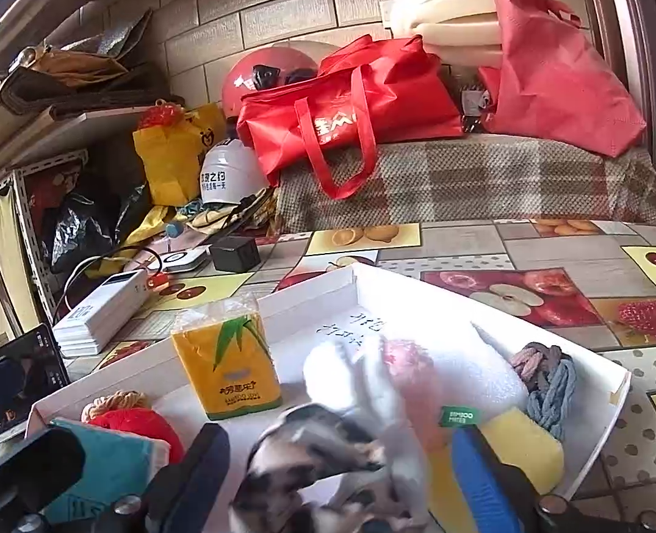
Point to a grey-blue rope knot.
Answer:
(548, 380)

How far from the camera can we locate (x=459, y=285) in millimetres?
354

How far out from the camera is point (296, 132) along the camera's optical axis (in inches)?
25.66

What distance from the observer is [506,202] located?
0.60m

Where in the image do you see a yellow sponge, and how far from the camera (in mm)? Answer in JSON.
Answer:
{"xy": [523, 454], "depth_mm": 130}

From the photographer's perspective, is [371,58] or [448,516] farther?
[371,58]

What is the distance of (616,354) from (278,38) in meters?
1.05

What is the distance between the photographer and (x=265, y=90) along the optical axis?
0.68m

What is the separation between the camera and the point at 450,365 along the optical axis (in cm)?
20.5

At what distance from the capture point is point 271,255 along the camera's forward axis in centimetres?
54.0

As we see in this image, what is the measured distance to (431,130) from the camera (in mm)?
629

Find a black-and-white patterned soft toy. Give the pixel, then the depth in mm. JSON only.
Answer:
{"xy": [327, 515], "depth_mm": 78}

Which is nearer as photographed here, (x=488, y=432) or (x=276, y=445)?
(x=276, y=445)

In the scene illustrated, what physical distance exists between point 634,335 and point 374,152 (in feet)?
1.53

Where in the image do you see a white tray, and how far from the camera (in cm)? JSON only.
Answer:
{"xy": [606, 405], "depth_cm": 15.7}

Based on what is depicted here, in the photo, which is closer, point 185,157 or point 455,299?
point 455,299

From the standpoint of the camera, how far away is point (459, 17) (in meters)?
0.58

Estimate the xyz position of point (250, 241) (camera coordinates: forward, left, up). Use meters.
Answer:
(0.507, 0.105, 0.036)

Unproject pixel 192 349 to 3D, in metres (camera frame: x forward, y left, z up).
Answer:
(0.198, 0.076, -0.044)

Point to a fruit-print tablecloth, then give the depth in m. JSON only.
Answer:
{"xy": [652, 306], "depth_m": 0.254}

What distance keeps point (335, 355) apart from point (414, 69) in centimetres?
60.5

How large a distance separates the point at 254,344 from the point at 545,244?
38.0 cm
